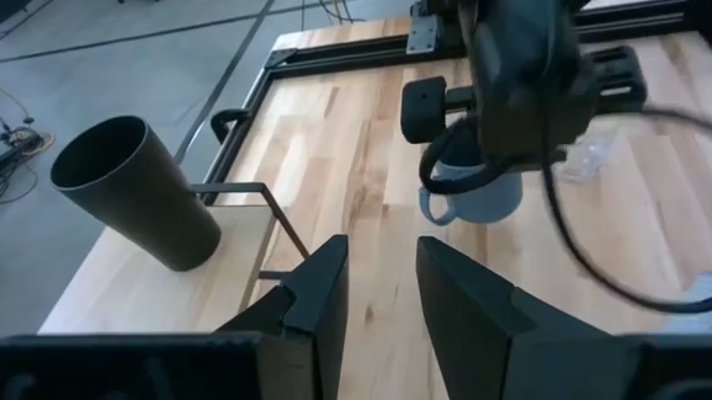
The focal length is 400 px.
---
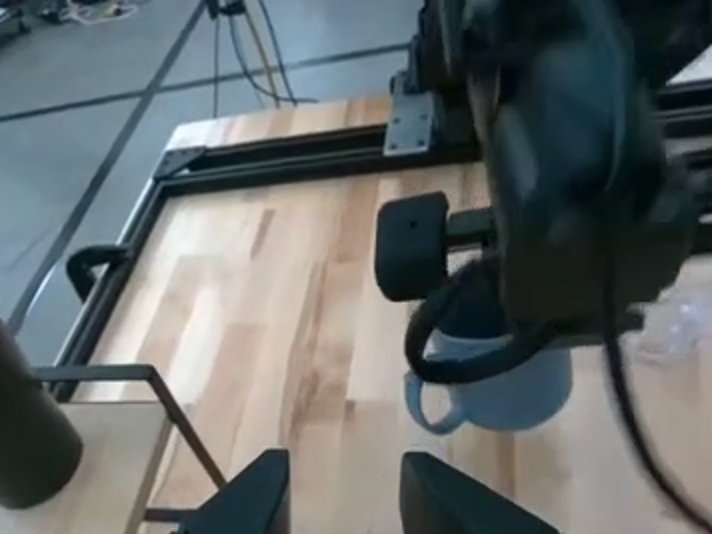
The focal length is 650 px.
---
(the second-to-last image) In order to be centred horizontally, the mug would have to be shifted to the left.
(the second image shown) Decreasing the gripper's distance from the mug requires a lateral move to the right.
